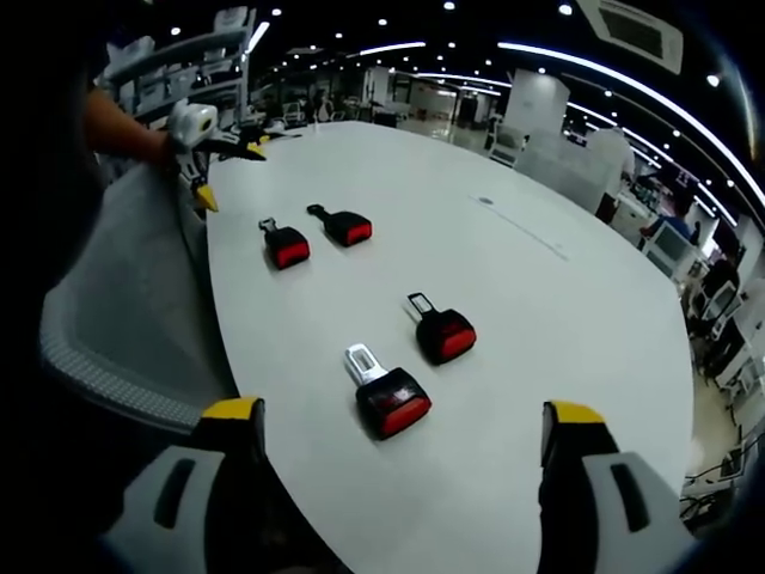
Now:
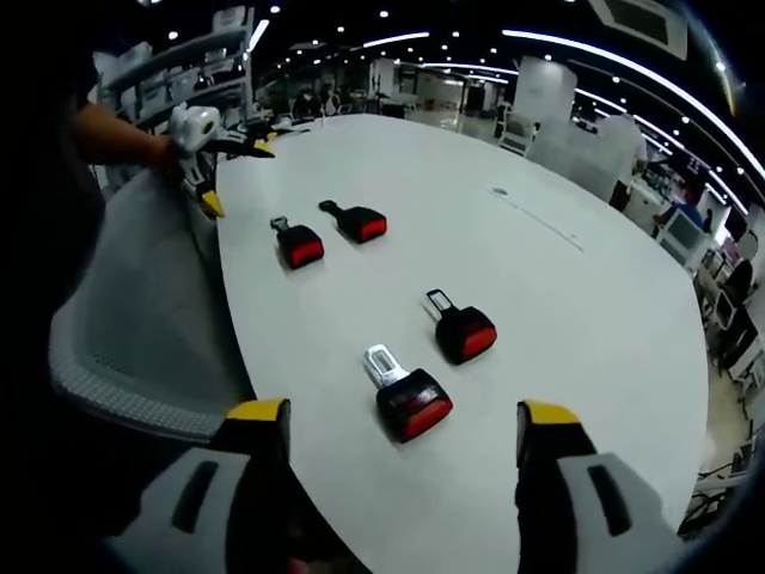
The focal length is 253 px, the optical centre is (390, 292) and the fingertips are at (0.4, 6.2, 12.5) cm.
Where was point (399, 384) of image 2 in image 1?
[378, 382]
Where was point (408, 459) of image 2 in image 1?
[387, 458]
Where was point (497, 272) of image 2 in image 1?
[480, 277]
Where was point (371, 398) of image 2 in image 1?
[350, 396]
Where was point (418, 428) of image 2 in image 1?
[397, 426]
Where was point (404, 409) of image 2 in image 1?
[382, 407]
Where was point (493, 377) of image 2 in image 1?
[474, 377]
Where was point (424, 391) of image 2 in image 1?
[403, 389]
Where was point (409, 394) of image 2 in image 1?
[388, 391]
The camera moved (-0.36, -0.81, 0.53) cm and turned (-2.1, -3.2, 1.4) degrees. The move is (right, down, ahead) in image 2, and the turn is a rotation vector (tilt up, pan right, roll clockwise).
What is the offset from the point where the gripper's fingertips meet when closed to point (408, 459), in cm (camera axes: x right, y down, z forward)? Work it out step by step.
Same point in image 1: (387, 458)
Lens distortion: too large to triangulate
Depth ≈ 16.9 cm
Right of the camera ≈ 1.4 cm
Down from the camera ≈ 13.2 cm
Offset = (right, down, depth) − fingertips = (1.4, 13.2, 16.9) − (0.4, 6.2, 12.5) = (1.0, 7.0, 4.4) cm
Is that point where the fingertips would close? no
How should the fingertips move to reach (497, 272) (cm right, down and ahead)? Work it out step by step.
Same point in image 1: (480, 277)
Lens distortion: small
Without the rotation = (480, 277) rotated by (2.1, 3.2, -1.4) degrees = (496, 265)
Parallax in y = 265 − 272 = -7 px, too small to triangulate
Depth ≈ 33.1 cm
Right of the camera ≈ 15.0 cm
Down from the camera ≈ -2.9 cm
Offset = (right, down, depth) − fingertips = (15.0, -2.9, 33.1) − (0.4, 6.2, 12.5) = (14.6, -9.1, 20.6) cm
Is that point where the fingertips would close? no
